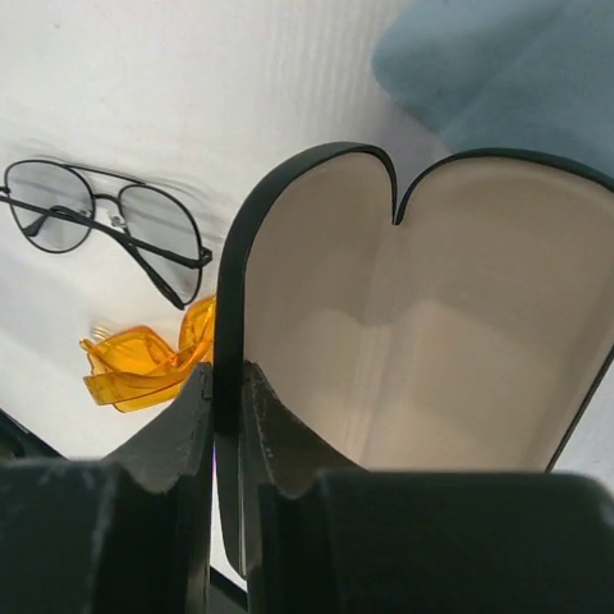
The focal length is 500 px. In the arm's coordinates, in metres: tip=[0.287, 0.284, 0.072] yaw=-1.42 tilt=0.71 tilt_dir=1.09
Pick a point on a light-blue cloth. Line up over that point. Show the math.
Light-blue cloth: at (541, 76)
Going straight down, the gripper lands at: (318, 300)
Error right in the image ≈ 0.057 m
Error up in the image ≈ 0.080 m
Image right, in the arm's axes = (cos(yaw), sin(yaw)) = (cos(-1.42), sin(-1.42)) = (0.150, -0.989)
Image up, in the arm's axes = (-sin(yaw), cos(yaw)) = (0.989, 0.150)
Move = error right × image right + error up × image up = 0.057 × (0.150, -0.989) + 0.080 × (0.989, 0.150) = (0.088, -0.044) m
Goal = tip + move = (0.287, 0.284) + (0.088, -0.044) = (0.375, 0.240) m
Distance to move = √(0.088² + (-0.044)²) = 0.098 m
Lined up already (within 0.02 m)? 0.098 ≥ 0.02, so no
